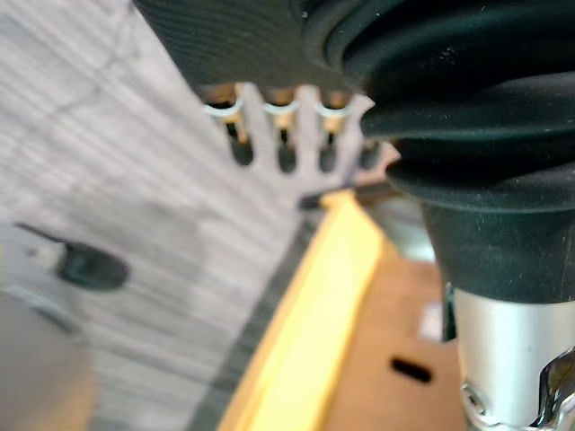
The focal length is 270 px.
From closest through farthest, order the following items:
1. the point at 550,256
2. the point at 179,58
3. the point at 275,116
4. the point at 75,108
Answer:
the point at 550,256 → the point at 179,58 → the point at 275,116 → the point at 75,108

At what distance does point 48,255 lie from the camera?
442mm

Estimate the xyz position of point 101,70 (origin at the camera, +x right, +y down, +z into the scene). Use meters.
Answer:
(-0.349, -0.281, 0.494)

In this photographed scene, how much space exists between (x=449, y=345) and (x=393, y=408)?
0.134 m

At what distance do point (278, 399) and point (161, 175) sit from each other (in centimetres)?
46.7

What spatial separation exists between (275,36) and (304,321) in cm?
48.3

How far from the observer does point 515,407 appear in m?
0.087

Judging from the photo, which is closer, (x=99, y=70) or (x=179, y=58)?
(x=179, y=58)

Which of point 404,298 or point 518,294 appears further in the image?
point 404,298

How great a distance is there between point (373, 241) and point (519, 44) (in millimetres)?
596

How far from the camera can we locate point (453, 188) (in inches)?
2.30

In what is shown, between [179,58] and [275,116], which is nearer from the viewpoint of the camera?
[179,58]

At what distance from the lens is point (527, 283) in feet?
0.200

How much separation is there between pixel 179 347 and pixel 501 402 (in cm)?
58.7

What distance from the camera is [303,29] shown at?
6.8 centimetres

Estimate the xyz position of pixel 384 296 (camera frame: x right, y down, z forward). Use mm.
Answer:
(184, 146, 558)

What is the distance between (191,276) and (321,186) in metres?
0.446

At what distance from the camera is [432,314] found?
47.6 cm

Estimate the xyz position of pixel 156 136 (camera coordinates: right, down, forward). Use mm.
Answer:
(-276, -179, 548)

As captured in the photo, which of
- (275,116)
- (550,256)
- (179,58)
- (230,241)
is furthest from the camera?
(230,241)

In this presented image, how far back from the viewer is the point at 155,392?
528 millimetres

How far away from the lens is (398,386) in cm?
45.0

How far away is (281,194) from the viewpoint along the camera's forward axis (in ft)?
2.392
